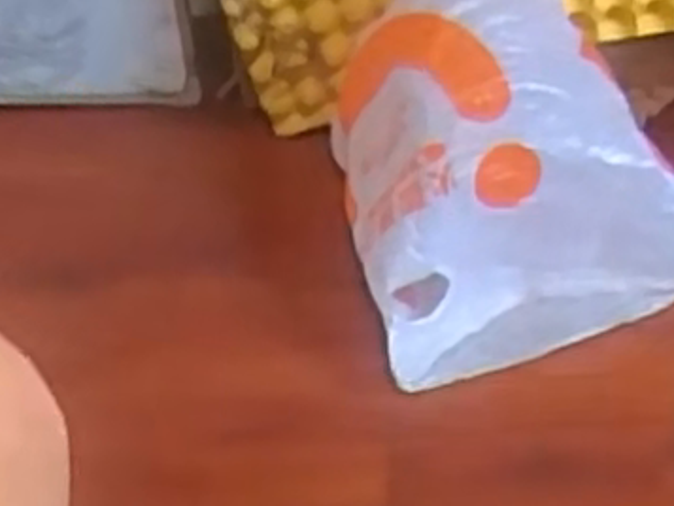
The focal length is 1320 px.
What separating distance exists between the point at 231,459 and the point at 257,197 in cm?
50.0

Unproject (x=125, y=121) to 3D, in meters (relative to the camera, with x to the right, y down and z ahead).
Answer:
(-0.304, -0.189, 1.915)

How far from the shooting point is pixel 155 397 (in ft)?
5.264

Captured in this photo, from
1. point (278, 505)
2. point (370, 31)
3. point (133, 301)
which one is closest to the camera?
point (278, 505)

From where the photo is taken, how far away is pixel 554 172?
1.447 metres

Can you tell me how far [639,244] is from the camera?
4.788 feet

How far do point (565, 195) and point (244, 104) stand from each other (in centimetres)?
56.6

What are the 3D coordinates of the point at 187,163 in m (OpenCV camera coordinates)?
(-0.211, -0.127, 1.886)

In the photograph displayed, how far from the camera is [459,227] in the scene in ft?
4.665

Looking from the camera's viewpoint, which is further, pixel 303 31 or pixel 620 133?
pixel 303 31

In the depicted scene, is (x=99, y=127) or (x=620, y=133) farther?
(x=99, y=127)

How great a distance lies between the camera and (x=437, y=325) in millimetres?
1437

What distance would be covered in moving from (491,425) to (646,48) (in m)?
0.571

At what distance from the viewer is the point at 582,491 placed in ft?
4.369

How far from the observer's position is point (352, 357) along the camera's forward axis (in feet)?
5.010

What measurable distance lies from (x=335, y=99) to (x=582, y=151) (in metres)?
0.423

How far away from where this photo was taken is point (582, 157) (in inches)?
57.06

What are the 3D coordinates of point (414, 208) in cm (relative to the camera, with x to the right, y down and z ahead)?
(8.4, -4.8, 144.0)

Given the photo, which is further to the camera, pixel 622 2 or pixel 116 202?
pixel 116 202

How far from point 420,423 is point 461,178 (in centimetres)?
26.3

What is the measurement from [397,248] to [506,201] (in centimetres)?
13.3

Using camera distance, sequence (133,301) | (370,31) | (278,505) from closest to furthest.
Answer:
1. (278,505)
2. (370,31)
3. (133,301)

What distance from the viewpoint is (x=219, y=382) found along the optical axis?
5.132 feet
